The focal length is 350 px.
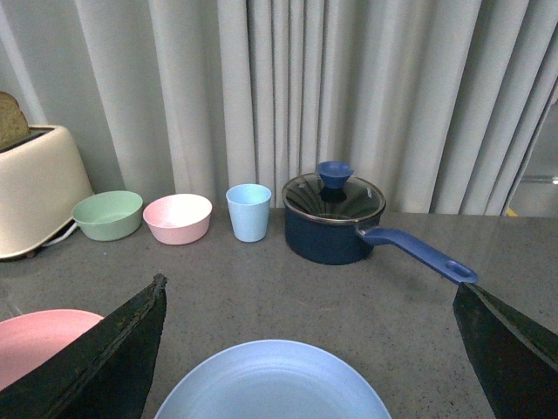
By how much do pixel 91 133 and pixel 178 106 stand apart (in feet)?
0.695

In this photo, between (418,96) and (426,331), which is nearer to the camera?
(426,331)

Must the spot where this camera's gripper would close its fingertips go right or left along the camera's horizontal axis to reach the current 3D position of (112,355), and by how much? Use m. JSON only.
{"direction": "left", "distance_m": 0.043}

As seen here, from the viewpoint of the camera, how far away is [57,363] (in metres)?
0.067

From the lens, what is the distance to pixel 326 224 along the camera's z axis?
0.504m

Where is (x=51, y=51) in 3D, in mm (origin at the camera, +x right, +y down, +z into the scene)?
(-389, -276, 587)

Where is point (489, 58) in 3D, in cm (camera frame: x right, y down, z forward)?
(32.7, -24.3, 53.6)

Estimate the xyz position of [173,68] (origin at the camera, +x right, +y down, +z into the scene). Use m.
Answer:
(-0.172, -0.236, 0.562)

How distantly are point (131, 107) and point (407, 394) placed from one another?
24.11 inches

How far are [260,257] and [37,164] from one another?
0.388 metres

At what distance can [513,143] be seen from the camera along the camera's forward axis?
2.001ft

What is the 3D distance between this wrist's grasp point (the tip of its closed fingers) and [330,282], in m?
0.426

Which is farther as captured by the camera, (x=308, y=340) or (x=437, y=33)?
(x=437, y=33)

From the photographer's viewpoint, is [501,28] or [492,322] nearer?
[492,322]

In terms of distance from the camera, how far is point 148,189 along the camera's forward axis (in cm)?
71.8

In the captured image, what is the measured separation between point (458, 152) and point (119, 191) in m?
0.652

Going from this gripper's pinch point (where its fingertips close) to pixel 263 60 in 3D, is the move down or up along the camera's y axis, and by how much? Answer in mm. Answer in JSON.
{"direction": "up", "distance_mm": 265}

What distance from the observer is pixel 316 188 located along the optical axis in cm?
59.1

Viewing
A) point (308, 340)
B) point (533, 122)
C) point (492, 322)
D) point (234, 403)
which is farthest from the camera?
point (533, 122)

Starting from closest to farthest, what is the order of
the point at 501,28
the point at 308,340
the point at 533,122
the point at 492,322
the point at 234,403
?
1. the point at 492,322
2. the point at 234,403
3. the point at 308,340
4. the point at 501,28
5. the point at 533,122

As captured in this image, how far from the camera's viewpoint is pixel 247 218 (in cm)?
56.9

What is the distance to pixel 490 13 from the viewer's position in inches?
20.26

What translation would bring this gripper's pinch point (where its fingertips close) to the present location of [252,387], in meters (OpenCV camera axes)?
(-0.036, 0.158, 0.259)

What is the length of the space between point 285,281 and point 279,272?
0.074 ft

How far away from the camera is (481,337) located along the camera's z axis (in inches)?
3.45

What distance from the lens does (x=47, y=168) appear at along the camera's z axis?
57.3 cm

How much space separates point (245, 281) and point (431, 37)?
485 mm
